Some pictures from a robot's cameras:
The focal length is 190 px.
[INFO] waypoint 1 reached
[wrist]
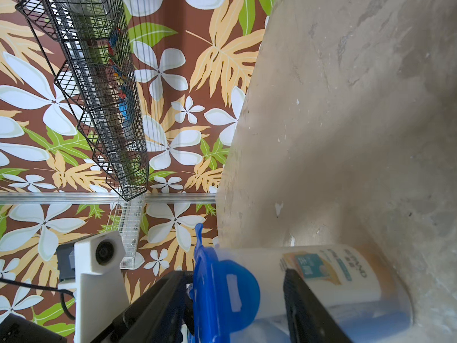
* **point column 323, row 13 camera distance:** 23.6 cm
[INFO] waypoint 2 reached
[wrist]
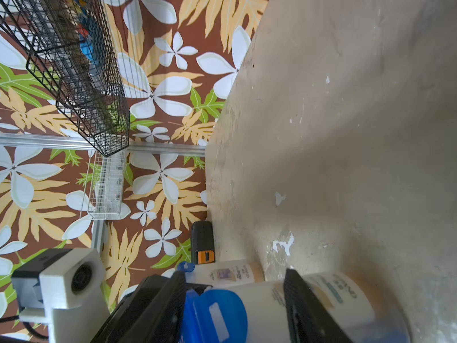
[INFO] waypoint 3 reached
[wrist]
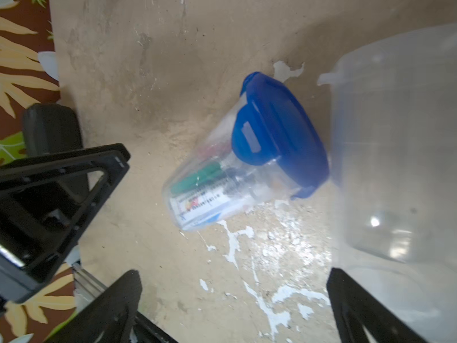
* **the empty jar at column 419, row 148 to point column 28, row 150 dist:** 66.9 cm
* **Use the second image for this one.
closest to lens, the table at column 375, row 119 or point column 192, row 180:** the table at column 375, row 119
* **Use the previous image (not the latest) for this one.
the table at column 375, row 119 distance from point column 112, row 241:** 87.0 cm
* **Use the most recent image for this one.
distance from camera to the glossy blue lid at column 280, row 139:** 11.6 cm
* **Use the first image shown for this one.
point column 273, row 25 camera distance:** 37.4 cm
